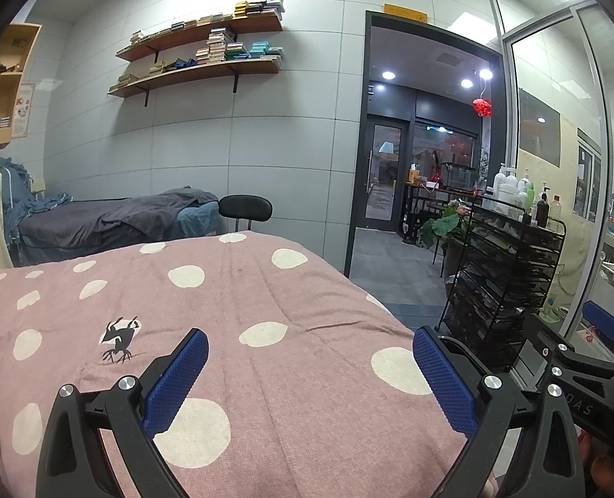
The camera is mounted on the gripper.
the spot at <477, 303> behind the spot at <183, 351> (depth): 99 cm
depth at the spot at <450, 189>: 385 cm
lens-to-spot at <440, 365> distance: 8 cm
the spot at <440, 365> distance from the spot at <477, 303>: 132 cm
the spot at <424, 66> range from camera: 268 cm
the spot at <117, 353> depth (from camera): 21 cm
